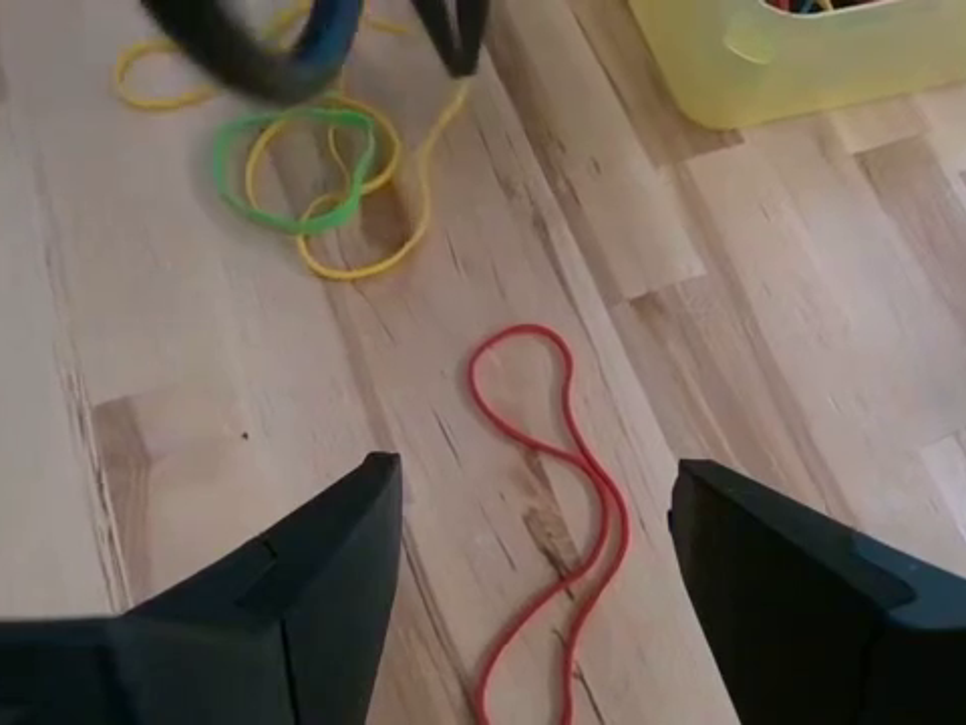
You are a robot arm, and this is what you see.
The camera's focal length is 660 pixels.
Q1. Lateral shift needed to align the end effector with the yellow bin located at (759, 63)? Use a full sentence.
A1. Taken left-right from the claw, the yellow bin located at (759, 63) is located 8 cm to the right.

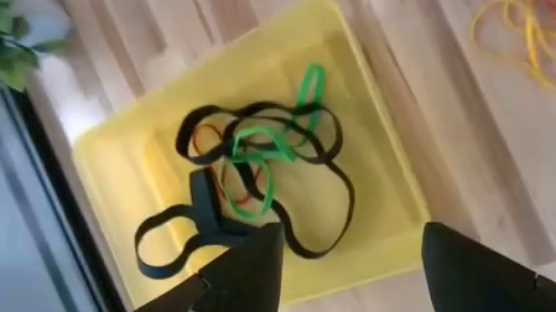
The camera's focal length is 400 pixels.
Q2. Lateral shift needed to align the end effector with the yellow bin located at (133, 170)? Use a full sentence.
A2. Taken left-right from the claw, the yellow bin located at (133, 170) is located 20 cm to the left.

